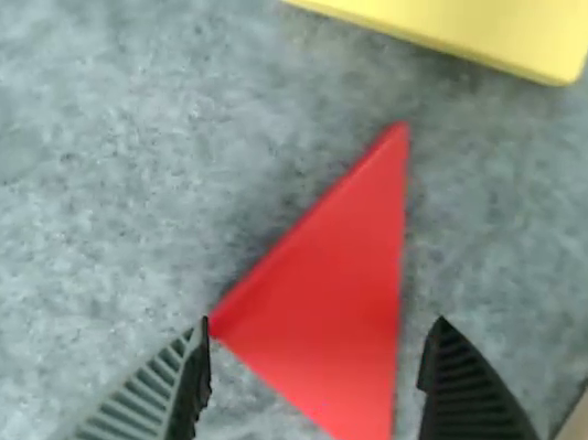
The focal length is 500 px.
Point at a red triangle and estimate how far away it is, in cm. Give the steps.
Location: (311, 319)
Endpoints: (233, 289), (397, 299)
Apparent size = sqrt((397 - 233)**2 + (299 - 289)**2) = 164 px
True size ~ 4.3 cm
Depth = focal length * true size / apparent size = 500 * 4.3 / 164 = 13.1 cm
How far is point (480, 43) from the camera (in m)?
0.113
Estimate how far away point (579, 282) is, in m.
0.137
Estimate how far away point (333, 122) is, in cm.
12.5
